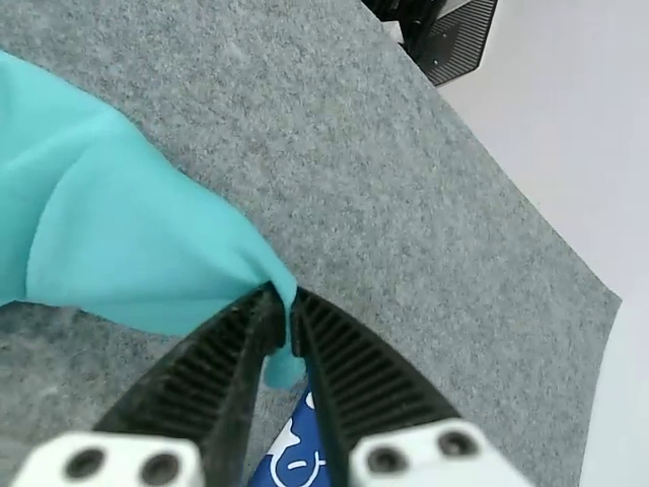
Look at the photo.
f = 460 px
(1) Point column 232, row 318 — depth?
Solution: 4.7 in
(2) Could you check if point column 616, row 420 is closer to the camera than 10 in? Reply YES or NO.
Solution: NO
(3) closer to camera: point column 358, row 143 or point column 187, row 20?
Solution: point column 187, row 20
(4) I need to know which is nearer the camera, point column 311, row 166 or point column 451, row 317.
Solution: point column 311, row 166
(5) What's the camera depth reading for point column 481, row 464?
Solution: 2.9 in
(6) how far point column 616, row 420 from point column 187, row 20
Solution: 21.8 in
